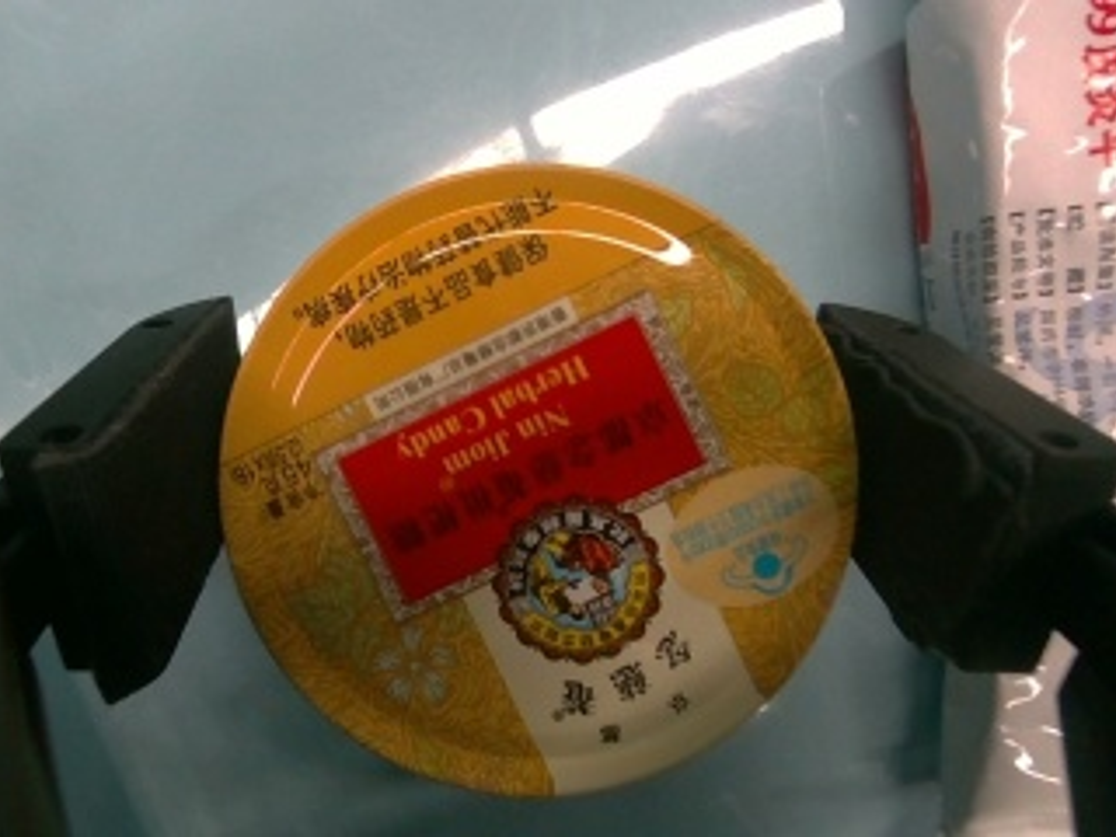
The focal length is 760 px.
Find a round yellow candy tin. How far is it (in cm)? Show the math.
Pixel: (538, 462)
Edges: (221, 479), (852, 479)
Size in pixels = 852 − 221 = 631 px
Physical size ≈ 6.5 cm
Depth = focal length × physical size / size in pixels = 760 × 6.5 / 631 = 7.8 cm
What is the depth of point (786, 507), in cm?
7.6
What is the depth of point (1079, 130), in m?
0.086
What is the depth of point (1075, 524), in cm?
6.3
